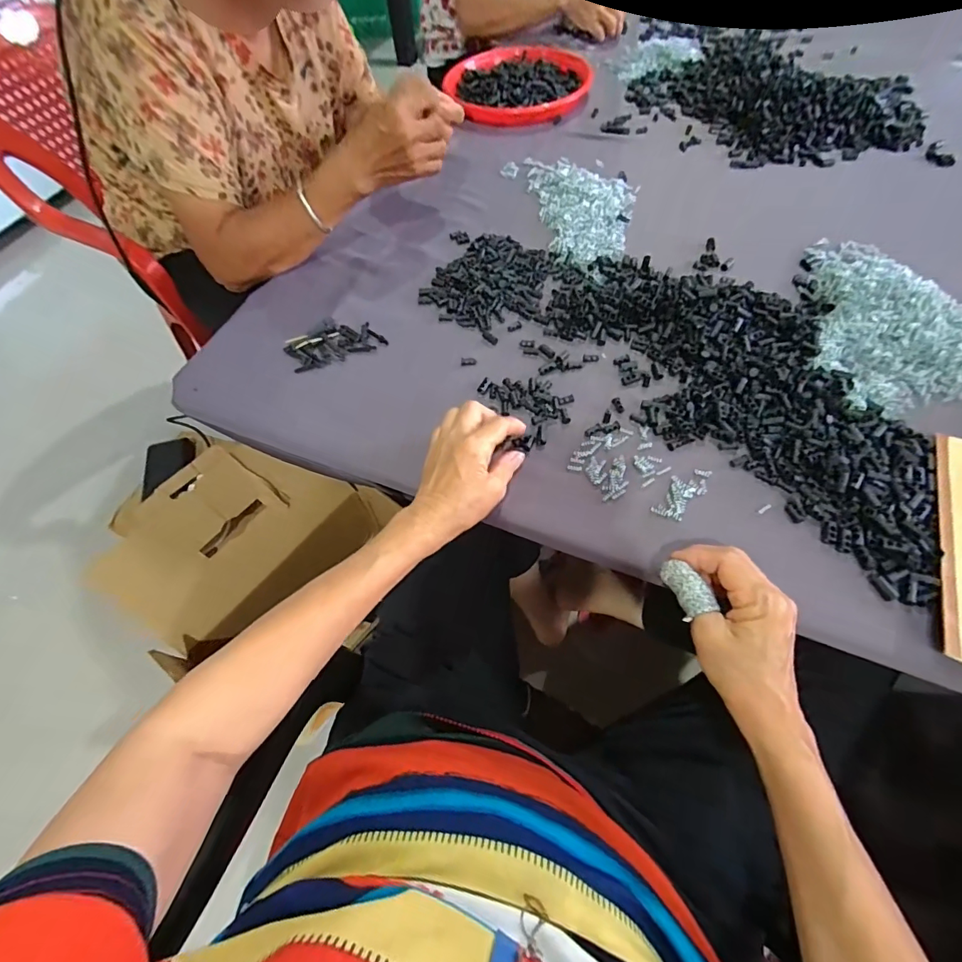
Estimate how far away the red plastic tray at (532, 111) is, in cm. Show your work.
Edge pixels: (443, 89), (592, 83)
Real span ~ 26.8 cm
Span in the image = sqrt((592 - 443)**2 + (89 - 83)**2) = 149 px
Focal length ~ 470 px
Distance from the camera = focal length * real span / span in the image = 470 * 26.8 / 149 = 84.5 cm
